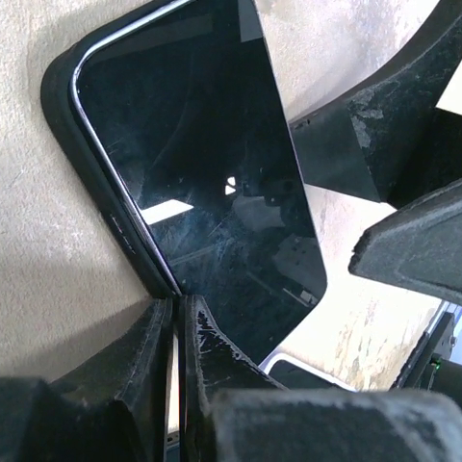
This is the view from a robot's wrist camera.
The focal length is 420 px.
the phone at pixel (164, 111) forward offset from the gripper tips along the tool axis: 3.0 centimeters
